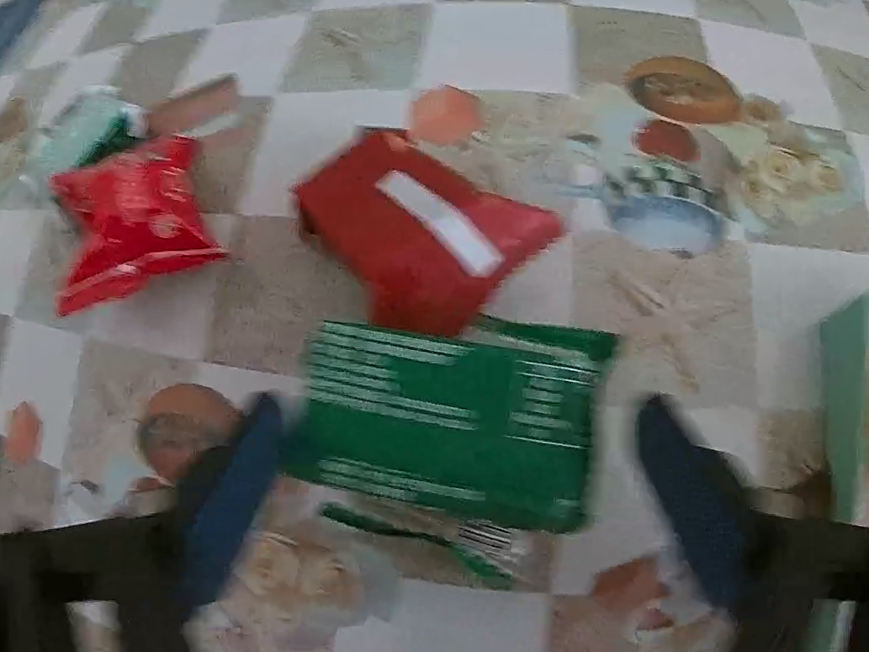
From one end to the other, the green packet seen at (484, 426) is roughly 6.8 centimetres.
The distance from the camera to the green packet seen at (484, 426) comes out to 11.3 centimetres.
